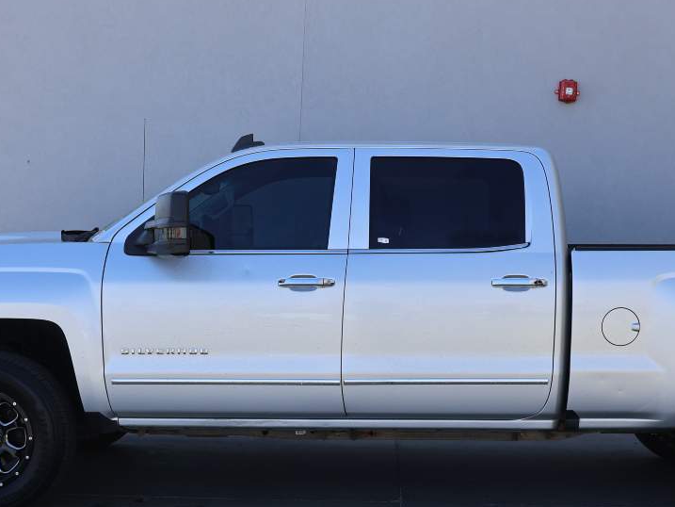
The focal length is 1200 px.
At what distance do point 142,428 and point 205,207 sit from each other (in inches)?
49.3

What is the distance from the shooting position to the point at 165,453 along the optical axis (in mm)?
8653

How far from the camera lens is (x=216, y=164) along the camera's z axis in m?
6.69

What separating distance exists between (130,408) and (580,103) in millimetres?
4883

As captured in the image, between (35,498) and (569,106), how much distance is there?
5367mm

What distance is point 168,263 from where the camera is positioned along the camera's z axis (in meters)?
6.47

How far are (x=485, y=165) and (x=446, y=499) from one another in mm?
2043

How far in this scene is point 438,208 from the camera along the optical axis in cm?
655

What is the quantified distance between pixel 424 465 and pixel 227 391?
228 cm

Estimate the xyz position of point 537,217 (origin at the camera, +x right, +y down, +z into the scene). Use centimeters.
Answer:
(108, -20, 647)

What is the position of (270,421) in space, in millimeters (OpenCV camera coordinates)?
(-360, 907, 6480)

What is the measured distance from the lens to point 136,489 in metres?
7.39

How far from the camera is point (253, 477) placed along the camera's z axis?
7.79 meters

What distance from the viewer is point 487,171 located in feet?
21.8

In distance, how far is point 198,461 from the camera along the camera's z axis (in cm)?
835

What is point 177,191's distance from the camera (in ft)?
20.9

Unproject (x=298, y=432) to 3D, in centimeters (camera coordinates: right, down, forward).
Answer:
(-21, 96, 647)

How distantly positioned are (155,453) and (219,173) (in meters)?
2.80
